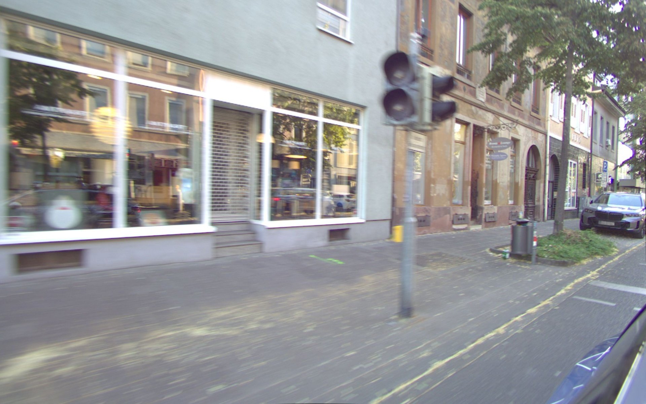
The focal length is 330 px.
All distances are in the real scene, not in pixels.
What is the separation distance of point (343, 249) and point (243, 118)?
3409 millimetres

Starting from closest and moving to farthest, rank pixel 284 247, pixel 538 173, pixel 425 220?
pixel 284 247 → pixel 425 220 → pixel 538 173

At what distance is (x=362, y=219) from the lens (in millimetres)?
8297

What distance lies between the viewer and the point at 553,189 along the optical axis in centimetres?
1939

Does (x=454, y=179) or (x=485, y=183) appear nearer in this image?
(x=454, y=179)

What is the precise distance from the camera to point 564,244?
770cm

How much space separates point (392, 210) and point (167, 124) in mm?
6034

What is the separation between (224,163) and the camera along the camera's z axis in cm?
672

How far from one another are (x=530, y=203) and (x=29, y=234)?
18966 mm

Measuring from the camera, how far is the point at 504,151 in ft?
39.1

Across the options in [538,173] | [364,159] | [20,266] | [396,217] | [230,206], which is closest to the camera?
[20,266]

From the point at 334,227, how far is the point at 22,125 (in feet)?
31.0

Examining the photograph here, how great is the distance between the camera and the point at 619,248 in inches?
359

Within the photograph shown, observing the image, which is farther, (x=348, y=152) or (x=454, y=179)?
(x=454, y=179)

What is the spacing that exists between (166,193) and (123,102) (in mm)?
2147

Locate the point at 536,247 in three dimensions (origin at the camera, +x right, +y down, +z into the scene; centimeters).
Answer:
(461, 100, 707)

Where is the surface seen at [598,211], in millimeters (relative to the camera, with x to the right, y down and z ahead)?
(11286, 536, 13495)

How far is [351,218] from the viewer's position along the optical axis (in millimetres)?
8225

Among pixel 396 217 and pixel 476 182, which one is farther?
pixel 476 182

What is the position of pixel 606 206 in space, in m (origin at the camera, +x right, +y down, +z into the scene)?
(11.55, 0.33, 13.38)

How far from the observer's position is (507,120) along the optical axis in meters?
14.1

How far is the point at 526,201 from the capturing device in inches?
653

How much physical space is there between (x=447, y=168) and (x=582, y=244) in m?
4.18
